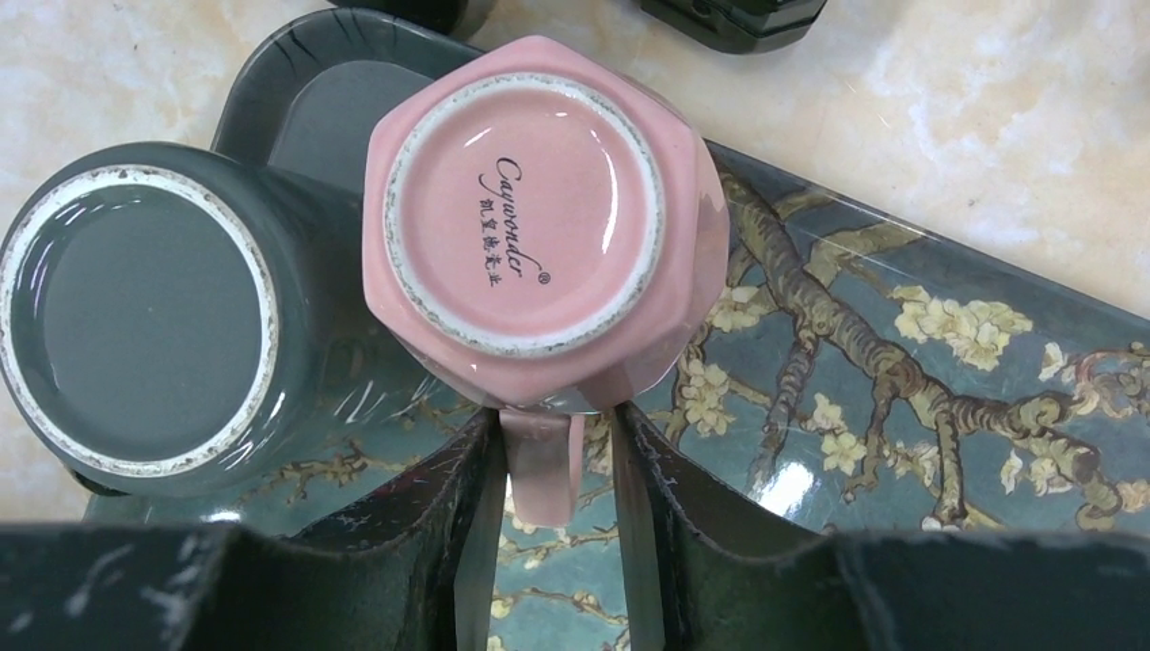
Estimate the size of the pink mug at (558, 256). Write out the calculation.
Actual size ≈ 6.3 cm
Endpoints: (435, 83), (651, 386)
Size in pixels = √((651 − 435)² + (386 − 83)²) = 372 px
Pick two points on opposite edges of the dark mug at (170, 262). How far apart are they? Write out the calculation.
Actual size ≈ 8.0 cm
Endpoints: (124, 145), (256, 475)
Size in pixels = √((256 − 124)² + (475 − 145)²) = 355 px
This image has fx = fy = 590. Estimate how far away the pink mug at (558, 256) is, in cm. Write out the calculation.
Depth = focal length × actual size ÷ size in pixels = 590 × 6.3 ÷ 372 = 10.0 cm
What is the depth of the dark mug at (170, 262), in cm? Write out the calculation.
Depth = focal length × actual size ÷ size in pixels = 590 × 8.0 ÷ 355 = 13.3 cm
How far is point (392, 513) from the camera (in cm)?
7.8
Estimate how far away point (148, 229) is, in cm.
13.0
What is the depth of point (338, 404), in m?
0.15
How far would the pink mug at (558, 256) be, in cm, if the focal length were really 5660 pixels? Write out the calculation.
Depth = focal length × actual size ÷ size in pixels = 5660 × 6.3 ÷ 372 = 95.9 cm
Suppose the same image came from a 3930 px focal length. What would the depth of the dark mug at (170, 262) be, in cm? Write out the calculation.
Depth = focal length × actual size ÷ size in pixels = 3930 × 8.0 ÷ 355 = 88.6 cm
